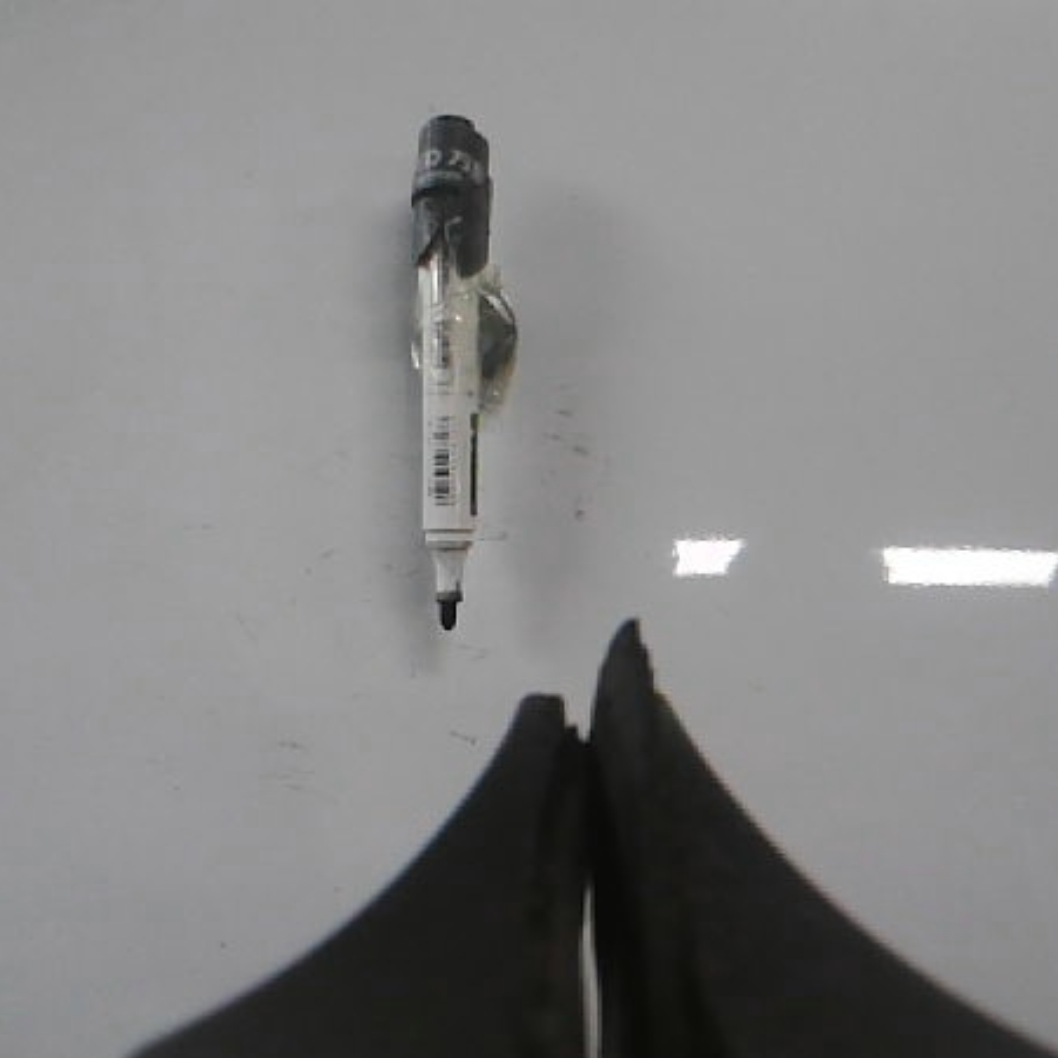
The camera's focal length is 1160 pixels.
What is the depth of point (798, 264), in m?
0.330
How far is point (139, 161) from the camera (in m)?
0.338
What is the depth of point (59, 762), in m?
0.318
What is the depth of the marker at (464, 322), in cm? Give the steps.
Real size ≈ 11.5 cm
Edges: (460, 118), (469, 550)
Apparent size = √((469 - 460)² + (550 - 118)²) = 432 px
Depth = focal length · real size / apparent size = 1160 · 11.5 / 432 = 30.9 cm
